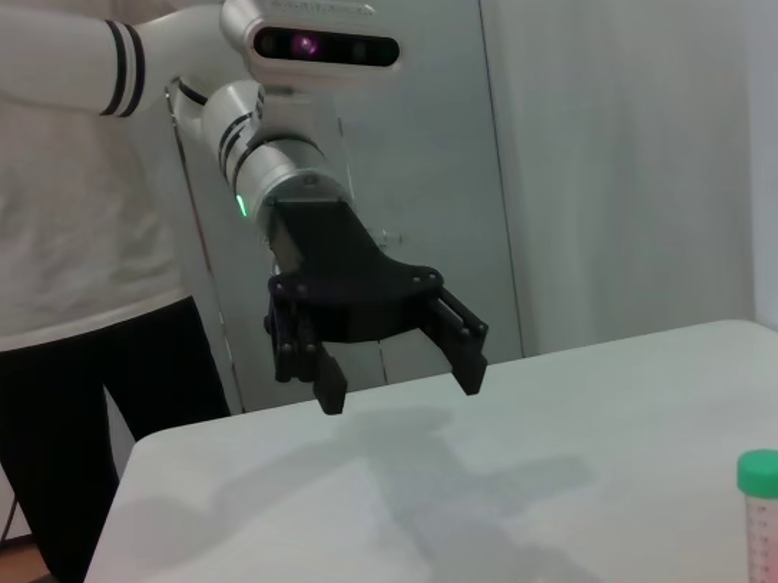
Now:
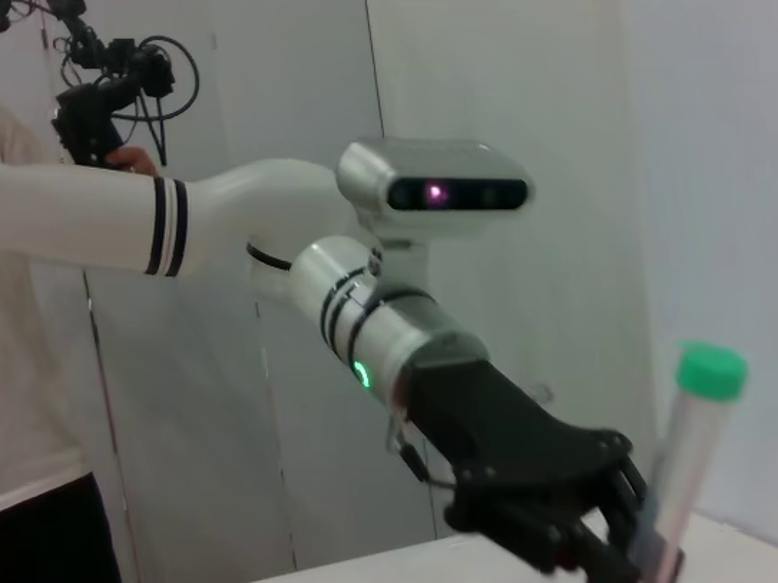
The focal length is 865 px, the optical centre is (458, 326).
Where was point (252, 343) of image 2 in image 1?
[337, 162]
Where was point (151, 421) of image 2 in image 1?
[242, 242]
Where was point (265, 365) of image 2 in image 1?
[351, 186]
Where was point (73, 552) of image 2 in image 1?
[172, 365]
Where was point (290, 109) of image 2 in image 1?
out of view
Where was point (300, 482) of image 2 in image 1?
hidden
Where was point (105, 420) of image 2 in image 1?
[198, 240]
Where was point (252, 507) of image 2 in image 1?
hidden
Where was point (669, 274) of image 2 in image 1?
out of view
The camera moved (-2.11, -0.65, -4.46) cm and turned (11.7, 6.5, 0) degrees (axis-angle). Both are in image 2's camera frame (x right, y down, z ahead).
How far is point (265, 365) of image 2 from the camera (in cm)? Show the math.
In image 1: (351, 186)
Lens distortion: small
With the camera's turn undone = (351, 186) rotated by (-11.7, -6.5, 0) degrees = (251, 363)
Disparity in x = 251 − 265 = -14 px
Pixels from centre = 251 − 458 = -207 px
Depth = (focal length × move right − pixels from centre × move ahead) ÷ disparity = (865 × (-2.11) − (-207) × (-4.46)) ÷ (-14) = (-1825.15 − 923.22) ÷ (-14) = -2748.37 ÷ (-14) = 196.3 cm
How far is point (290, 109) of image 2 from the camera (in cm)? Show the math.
In image 1: out of view, so can't triangulate
Depth by eye ≈ 180.2 cm
